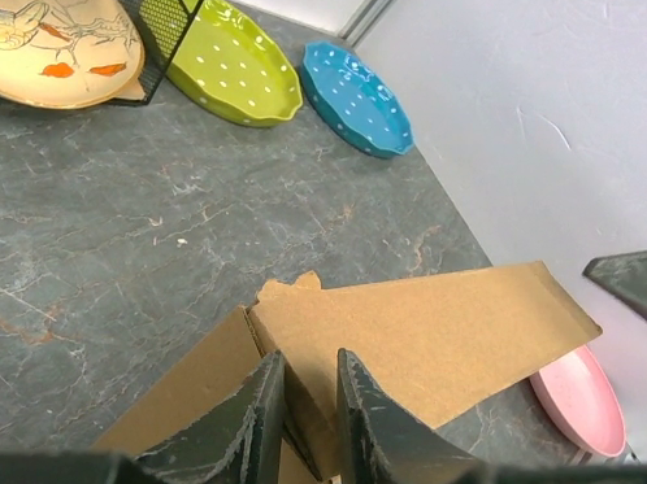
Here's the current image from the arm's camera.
The lateral offset of the box at pixel x=446, y=339 from the gripper fingertips is 5.4 centimeters to the right.
